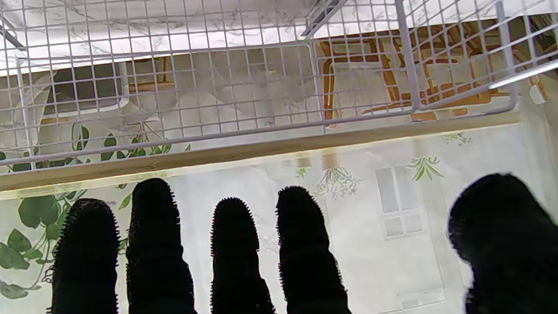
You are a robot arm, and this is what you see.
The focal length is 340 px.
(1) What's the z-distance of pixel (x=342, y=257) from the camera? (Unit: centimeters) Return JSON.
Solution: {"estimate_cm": 70.4}
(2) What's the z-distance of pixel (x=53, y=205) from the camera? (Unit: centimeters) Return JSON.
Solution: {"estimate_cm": 62.5}
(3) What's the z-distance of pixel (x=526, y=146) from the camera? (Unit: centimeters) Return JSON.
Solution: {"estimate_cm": 85.6}
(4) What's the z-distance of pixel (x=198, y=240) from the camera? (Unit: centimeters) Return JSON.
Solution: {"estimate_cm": 66.1}
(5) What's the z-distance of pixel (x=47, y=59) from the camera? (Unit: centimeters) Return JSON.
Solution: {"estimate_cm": 43.1}
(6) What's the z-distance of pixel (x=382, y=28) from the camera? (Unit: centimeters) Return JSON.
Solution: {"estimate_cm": 54.0}
